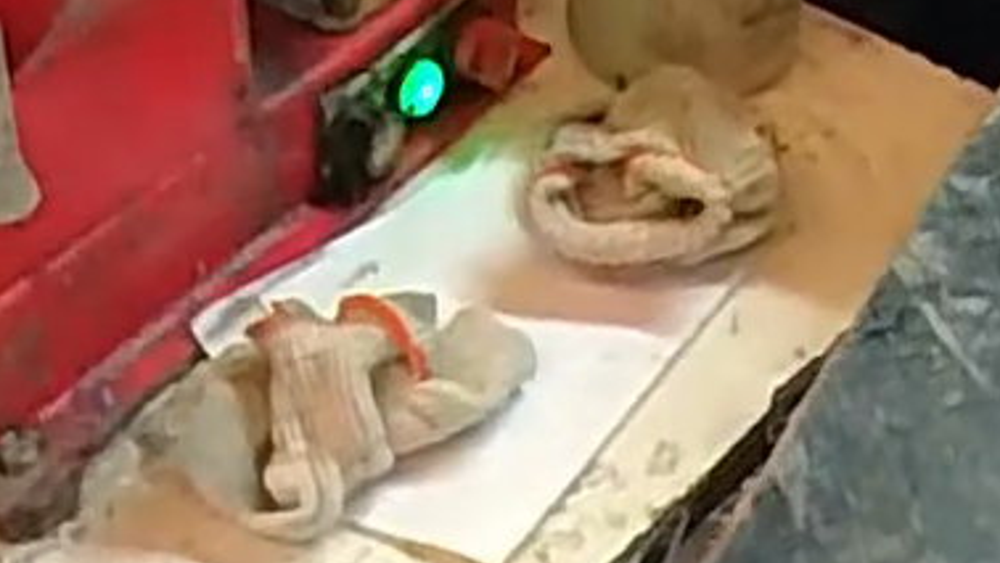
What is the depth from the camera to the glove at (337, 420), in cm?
47.5
